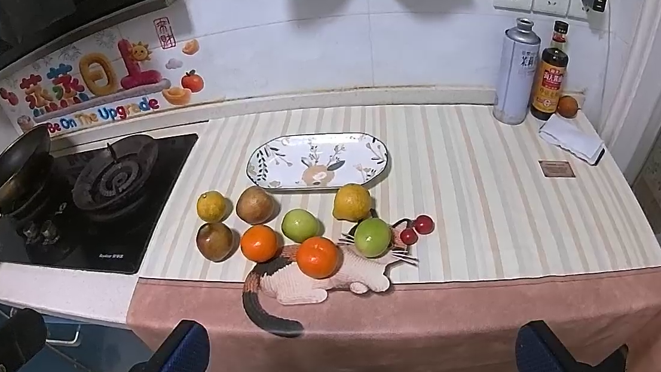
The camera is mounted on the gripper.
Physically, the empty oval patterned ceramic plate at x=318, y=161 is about 28.9 centimeters in length.
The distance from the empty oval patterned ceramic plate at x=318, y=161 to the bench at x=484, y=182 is 32.8 centimeters.
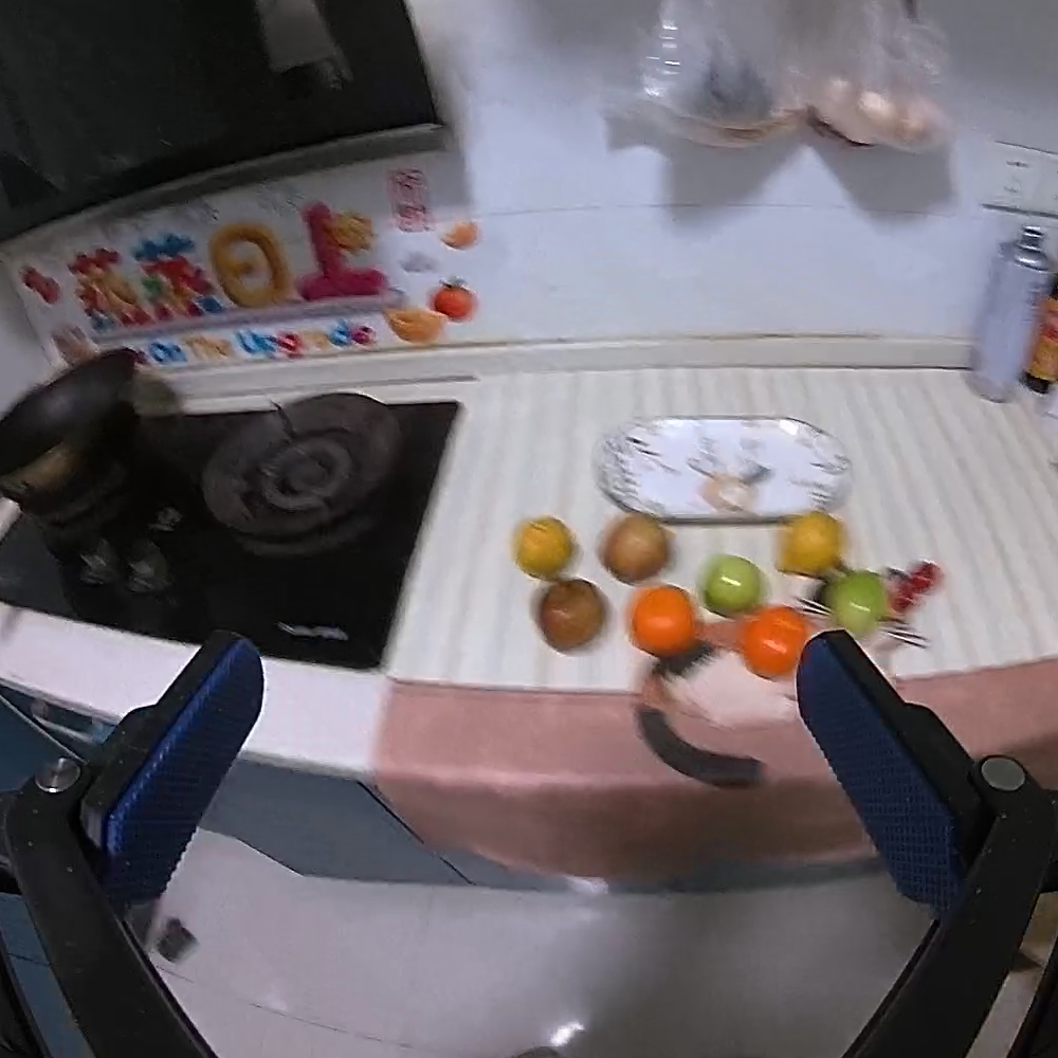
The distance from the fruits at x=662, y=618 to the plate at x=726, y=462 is 24.6 centimeters.
